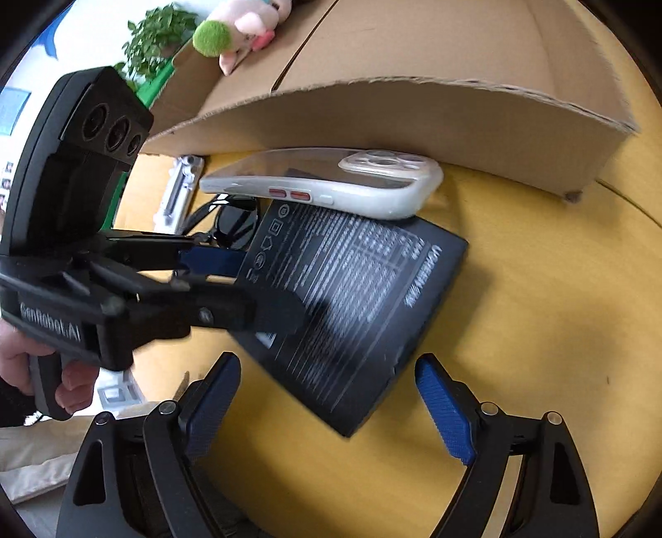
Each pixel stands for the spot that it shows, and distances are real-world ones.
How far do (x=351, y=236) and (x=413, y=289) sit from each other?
0.036m

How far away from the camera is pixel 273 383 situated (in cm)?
17.9

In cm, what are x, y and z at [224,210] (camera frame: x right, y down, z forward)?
(-9.4, -6.7, 20.7)

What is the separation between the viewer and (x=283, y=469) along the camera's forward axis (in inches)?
6.62

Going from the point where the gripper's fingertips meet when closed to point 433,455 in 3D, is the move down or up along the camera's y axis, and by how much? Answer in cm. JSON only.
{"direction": "down", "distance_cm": 6.8}

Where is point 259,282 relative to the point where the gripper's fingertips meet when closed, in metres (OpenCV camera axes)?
(-0.039, -0.038, 0.006)

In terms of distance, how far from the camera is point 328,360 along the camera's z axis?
112 millimetres

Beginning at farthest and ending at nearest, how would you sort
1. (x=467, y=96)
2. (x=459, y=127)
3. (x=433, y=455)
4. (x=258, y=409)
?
(x=258, y=409) > (x=433, y=455) > (x=459, y=127) > (x=467, y=96)

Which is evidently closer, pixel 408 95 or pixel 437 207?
pixel 408 95

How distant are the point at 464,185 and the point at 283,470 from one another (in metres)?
0.249

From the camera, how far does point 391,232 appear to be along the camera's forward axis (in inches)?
3.92

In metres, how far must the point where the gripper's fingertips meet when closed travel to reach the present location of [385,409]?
0.052

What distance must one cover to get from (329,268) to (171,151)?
0.266 m

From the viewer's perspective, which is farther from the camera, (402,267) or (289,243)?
(289,243)

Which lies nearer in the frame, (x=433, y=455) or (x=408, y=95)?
(x=408, y=95)

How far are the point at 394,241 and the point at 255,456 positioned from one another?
0.213 meters

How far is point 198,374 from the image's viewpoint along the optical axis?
225 millimetres

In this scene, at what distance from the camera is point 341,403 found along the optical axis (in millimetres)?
108

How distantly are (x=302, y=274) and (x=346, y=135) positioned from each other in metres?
0.089

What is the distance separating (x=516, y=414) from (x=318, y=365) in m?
0.117

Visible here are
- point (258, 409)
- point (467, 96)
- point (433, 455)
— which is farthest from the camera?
point (258, 409)

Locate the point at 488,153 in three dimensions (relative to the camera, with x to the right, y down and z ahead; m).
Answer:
(0.081, -0.066, 0.095)

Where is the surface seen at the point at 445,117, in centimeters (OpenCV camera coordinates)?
(5.0, -7.1, 8.1)

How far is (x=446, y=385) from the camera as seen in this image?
8.4cm

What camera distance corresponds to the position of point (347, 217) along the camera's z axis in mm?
110

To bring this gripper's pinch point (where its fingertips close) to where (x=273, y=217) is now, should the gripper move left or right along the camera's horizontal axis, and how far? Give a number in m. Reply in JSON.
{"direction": "left", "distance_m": 0.031}

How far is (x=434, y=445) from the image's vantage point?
0.120 meters
